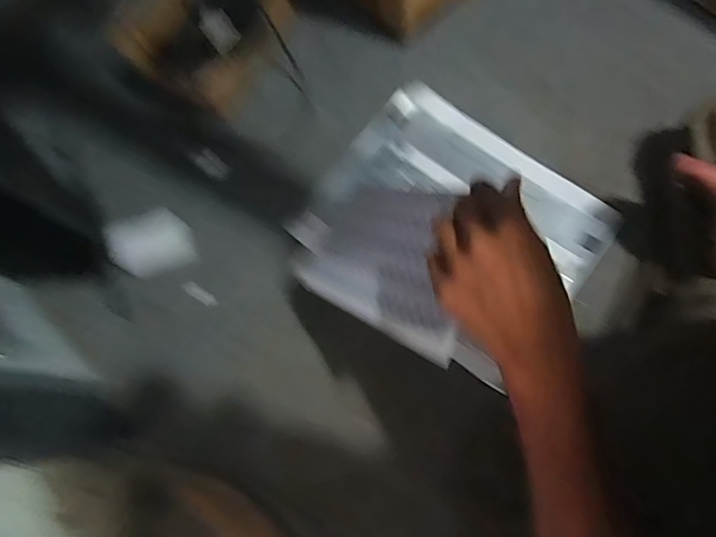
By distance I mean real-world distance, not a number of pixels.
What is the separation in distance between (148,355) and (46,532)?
0.209 metres

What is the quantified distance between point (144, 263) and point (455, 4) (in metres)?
0.590

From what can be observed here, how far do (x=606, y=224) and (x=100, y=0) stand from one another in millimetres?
803

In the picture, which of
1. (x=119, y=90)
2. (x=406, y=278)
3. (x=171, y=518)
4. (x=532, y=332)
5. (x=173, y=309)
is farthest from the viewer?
(x=119, y=90)

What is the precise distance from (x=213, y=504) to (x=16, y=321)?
0.291 meters

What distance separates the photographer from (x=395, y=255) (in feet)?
1.405

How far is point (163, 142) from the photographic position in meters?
0.698

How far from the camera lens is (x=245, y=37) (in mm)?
717

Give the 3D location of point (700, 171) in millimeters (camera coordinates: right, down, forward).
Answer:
(355, -100, 469)

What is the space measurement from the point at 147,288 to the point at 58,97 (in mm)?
309

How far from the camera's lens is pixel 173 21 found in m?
0.693

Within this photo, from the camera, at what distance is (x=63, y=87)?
2.316 feet

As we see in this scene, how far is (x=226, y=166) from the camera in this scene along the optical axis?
68.4 cm

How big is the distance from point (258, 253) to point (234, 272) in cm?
3.9

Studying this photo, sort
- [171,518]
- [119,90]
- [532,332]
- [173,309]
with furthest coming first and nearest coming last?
[119,90], [173,309], [171,518], [532,332]

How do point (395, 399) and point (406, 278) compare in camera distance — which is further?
point (395, 399)

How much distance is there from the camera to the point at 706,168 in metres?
0.467

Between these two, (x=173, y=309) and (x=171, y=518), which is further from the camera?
(x=173, y=309)

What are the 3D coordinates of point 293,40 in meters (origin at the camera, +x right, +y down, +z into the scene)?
(-0.094, -0.343, 0.725)

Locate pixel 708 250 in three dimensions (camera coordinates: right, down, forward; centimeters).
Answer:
(37.3, -1.9, 48.2)

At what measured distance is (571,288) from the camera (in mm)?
585

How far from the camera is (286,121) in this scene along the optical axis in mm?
688
